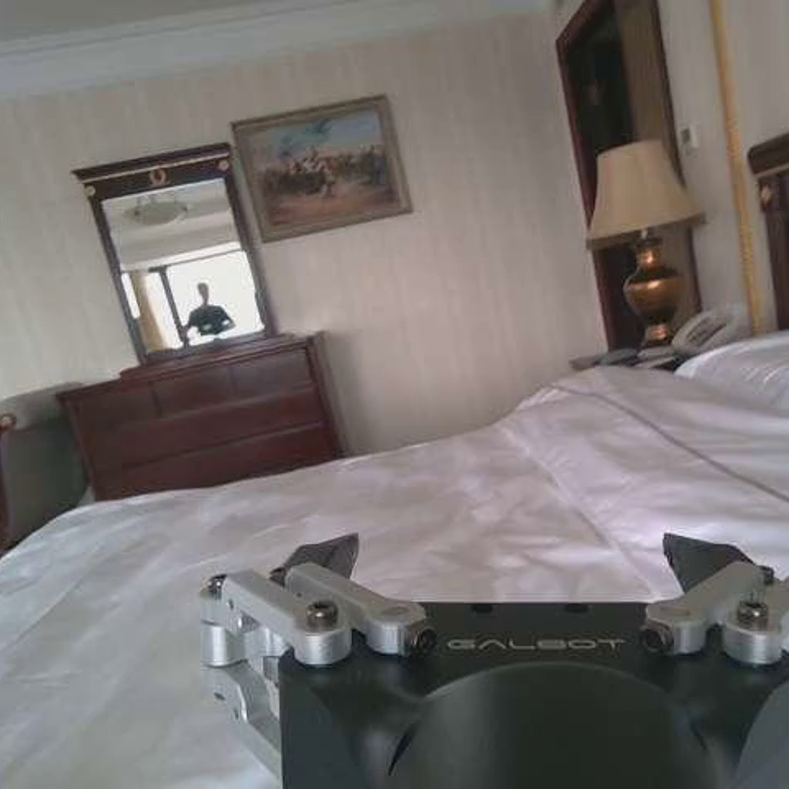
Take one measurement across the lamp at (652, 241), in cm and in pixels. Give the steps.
Actual size ≈ 57.6 cm
Edge pixels: (606, 151), (679, 294)
Size in the image = √((679 − 606)² + (294 − 151)²) = 161 px
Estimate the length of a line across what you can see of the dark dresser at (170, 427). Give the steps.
Actual size ≈ 113.1 cm
Edge pixels: (82, 446), (326, 394)
Size in the image = √((326 − 82)² + (446 − 394)²) = 249 px
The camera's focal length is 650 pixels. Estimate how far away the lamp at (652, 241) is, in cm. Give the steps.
Depth = focal length × actual size ÷ size in the image = 650 × 57.6 ÷ 161 = 232.5 cm
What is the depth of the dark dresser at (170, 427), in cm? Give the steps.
Depth = focal length × actual size ÷ size in the image = 650 × 113.1 ÷ 249 = 295.2 cm
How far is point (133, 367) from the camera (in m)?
3.309
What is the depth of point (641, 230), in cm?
229.0
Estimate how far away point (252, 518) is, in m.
1.260
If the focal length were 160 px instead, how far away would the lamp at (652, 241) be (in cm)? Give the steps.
Depth = focal length × actual size ÷ size in the image = 160 × 57.6 ÷ 161 = 57.2 cm
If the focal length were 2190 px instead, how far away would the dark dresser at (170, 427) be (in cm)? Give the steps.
Depth = focal length × actual size ÷ size in the image = 2190 × 113.1 ÷ 249 = 994.7 cm
